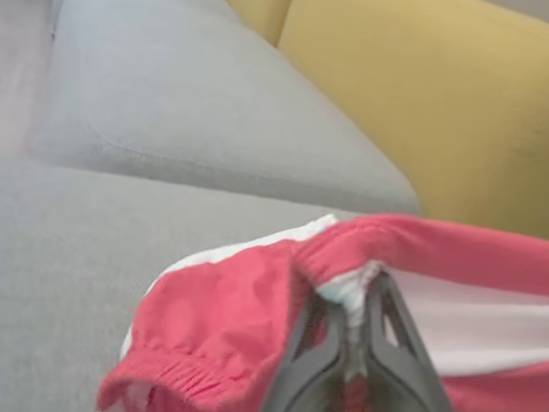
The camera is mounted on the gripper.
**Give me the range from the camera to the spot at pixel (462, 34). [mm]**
883 millimeters

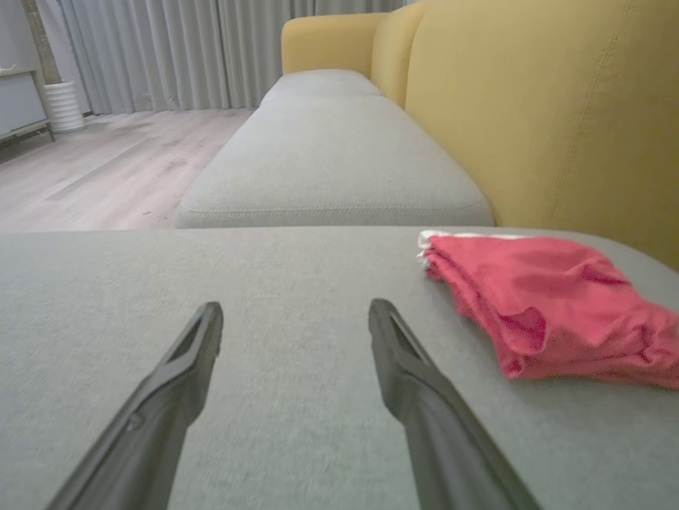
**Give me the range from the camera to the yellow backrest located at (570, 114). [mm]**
521 millimeters

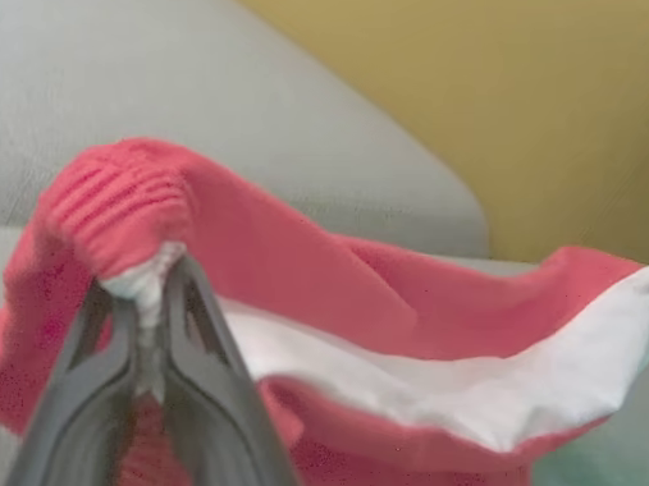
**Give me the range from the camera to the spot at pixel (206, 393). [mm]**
75 millimeters

